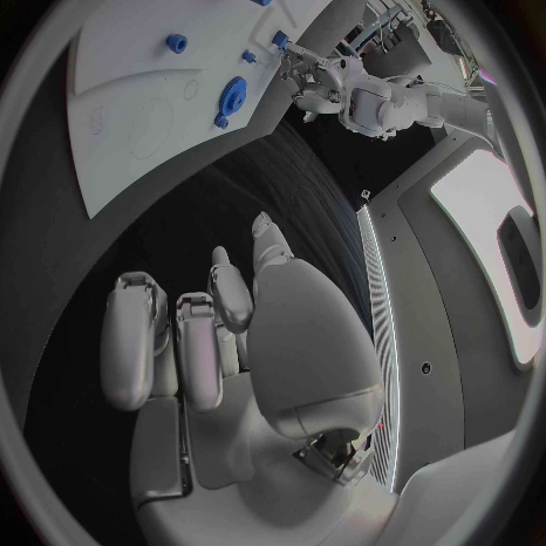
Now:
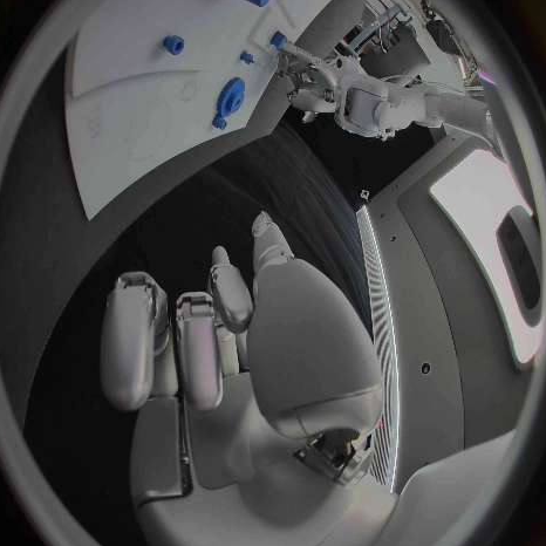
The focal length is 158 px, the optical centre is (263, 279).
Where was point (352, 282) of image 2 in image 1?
[352, 281]
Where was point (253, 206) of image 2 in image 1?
[255, 205]
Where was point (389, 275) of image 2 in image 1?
[389, 274]
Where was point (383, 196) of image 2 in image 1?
[384, 196]
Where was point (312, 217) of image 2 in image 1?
[313, 216]
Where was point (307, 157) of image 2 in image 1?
[308, 156]
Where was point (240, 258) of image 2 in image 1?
[241, 258]
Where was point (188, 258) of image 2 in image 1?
[189, 257]
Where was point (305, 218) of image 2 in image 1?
[306, 217]
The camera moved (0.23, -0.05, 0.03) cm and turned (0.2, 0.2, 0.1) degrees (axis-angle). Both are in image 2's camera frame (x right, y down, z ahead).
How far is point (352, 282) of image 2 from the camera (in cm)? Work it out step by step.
Match in image 1: (352, 281)
Lens distortion: too large to triangulate
Depth ~ 132.2 cm
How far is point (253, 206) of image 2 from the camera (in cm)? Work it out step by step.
Match in image 1: (255, 205)
Lens distortion: too large to triangulate
Depth ~ 72.2 cm
